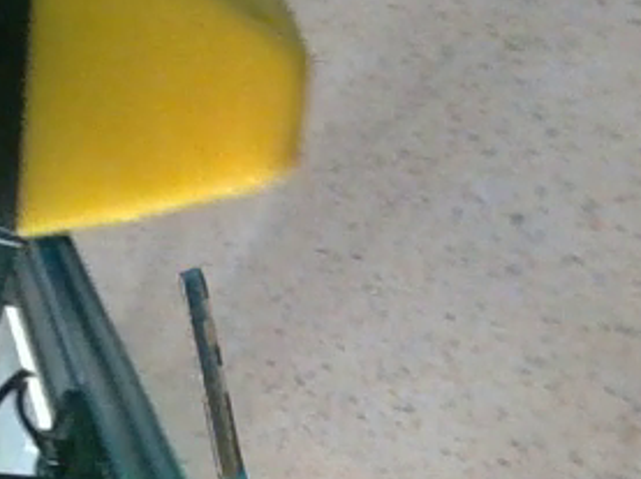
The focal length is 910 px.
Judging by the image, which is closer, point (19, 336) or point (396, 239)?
point (396, 239)

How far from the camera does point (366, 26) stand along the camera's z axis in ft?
1.257

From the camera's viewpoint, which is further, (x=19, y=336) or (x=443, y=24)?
(x=19, y=336)

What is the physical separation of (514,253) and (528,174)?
0.025m

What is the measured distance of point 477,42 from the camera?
1.062 feet

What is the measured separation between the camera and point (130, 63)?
13.2 cm

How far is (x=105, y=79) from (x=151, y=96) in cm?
1.0

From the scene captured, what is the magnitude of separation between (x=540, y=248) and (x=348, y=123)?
12.5 centimetres

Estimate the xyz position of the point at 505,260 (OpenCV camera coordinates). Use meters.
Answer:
(0.058, 0.006, 0.290)

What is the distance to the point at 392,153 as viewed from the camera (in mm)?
351

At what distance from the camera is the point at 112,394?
520 millimetres

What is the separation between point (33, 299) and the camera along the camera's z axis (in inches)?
26.90

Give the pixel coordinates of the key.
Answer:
(223, 413)

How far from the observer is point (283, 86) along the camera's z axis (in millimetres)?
119

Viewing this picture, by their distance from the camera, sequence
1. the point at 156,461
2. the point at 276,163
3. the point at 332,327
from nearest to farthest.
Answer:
the point at 276,163
the point at 332,327
the point at 156,461

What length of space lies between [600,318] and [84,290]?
1.358ft

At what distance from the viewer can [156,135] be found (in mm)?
131

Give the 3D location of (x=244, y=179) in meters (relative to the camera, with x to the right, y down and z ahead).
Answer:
(-0.011, -0.008, 0.124)
